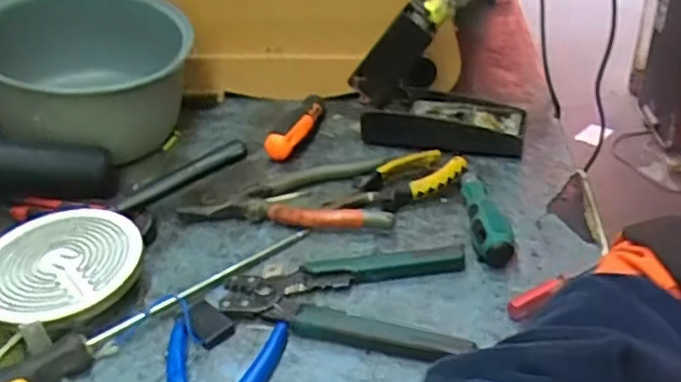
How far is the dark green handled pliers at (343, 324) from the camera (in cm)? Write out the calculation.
Opposite edges: (223, 296), (464, 269)
Actual size across the line of sight ≈ 17.5 cm
Apparent size = √((464 − 223)² + (296 − 269)²) = 243 px
Focal length ≈ 650 px
Depth = focal length × actual size ÷ apparent size = 650 × 17.5 ÷ 243 = 46.8 cm
